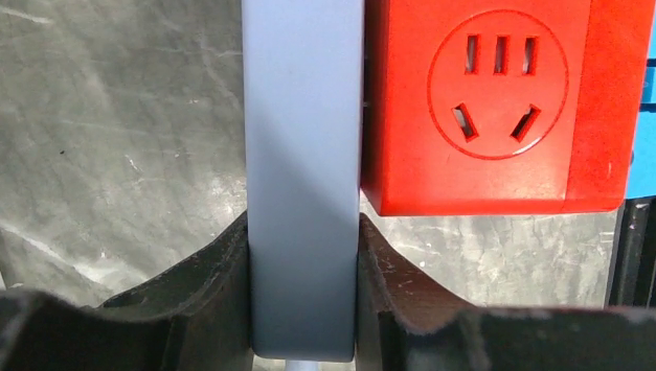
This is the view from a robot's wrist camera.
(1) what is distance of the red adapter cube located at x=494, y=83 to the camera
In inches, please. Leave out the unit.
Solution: 4
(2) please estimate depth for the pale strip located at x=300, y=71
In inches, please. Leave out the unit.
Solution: 4
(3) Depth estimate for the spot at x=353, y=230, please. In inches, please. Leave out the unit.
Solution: 4
